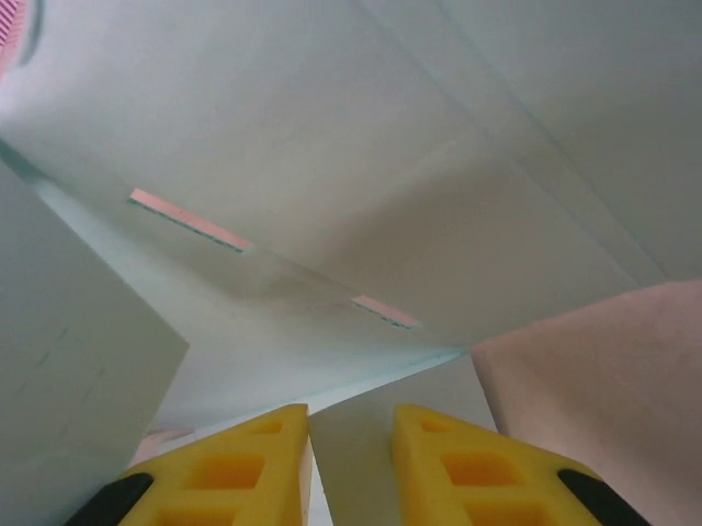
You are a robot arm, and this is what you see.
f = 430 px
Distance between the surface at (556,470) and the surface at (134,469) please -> Just about 6.3 centimeters.
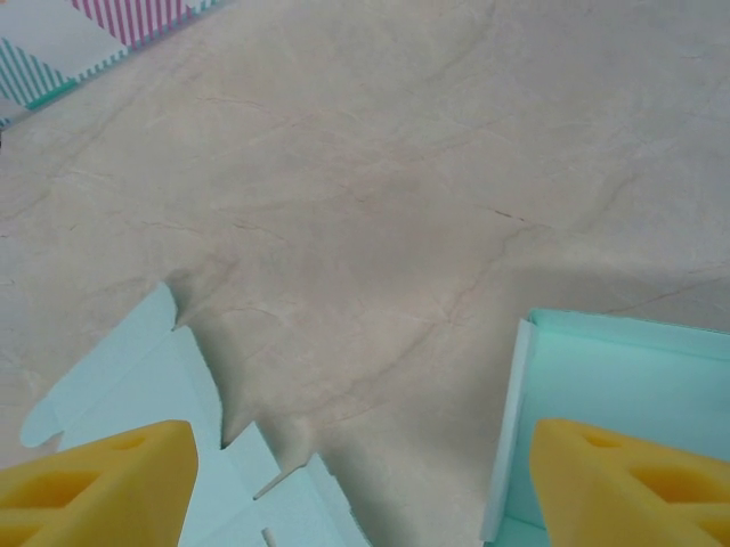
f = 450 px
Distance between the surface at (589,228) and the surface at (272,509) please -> Just about 25.2 centimeters.
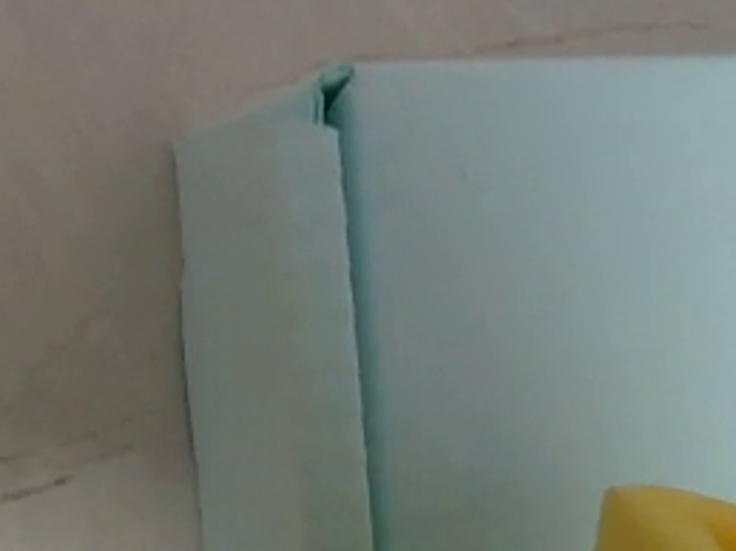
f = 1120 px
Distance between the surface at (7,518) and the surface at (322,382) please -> Just about 5.1 centimeters.
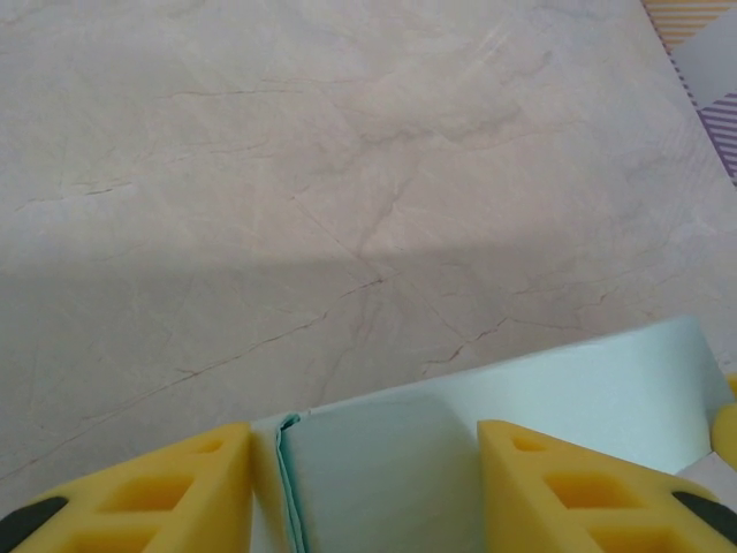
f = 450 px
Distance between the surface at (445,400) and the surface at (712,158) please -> Just about 54.8 centimeters.
